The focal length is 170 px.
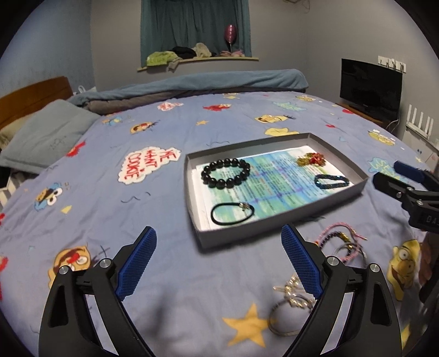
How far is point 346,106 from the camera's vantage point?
1157mm

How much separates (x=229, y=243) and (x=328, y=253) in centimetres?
12.6

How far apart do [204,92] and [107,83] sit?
1.692 meters

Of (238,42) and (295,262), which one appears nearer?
(295,262)

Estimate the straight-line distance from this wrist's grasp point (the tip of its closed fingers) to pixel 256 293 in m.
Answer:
0.089

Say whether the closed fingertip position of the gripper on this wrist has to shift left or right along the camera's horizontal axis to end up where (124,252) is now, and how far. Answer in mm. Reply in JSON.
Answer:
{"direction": "left", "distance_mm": 51}

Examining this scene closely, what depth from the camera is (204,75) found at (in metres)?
1.012

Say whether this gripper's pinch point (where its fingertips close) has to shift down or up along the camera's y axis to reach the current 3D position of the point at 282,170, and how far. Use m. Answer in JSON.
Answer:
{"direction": "up", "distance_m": 0.055}

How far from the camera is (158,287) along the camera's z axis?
0.498 ft

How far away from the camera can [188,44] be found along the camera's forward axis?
1955mm

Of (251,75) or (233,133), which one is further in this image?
(251,75)

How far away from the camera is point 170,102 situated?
90.0 cm

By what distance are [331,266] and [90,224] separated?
1.064 feet

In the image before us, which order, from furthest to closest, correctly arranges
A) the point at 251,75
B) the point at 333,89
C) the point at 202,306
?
the point at 333,89, the point at 251,75, the point at 202,306

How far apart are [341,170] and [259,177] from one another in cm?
17.7

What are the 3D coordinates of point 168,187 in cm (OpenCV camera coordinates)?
(-9.1, 1.0, 29.6)

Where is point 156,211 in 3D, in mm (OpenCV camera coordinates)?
(-99, 48, 249)

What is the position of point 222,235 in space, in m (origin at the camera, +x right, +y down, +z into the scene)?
(0.004, 0.059, 0.181)

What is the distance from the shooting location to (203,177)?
11.61 inches

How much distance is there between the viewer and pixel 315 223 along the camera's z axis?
200mm

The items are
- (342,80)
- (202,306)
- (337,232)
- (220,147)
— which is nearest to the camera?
(202,306)

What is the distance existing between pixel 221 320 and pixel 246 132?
0.435 m

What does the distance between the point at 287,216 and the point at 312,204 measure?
4.0cm

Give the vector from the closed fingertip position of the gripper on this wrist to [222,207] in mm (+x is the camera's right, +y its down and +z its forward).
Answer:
(5, 4, 114)

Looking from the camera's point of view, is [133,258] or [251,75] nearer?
[133,258]

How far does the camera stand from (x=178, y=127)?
0.548m

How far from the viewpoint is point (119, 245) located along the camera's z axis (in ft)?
0.646
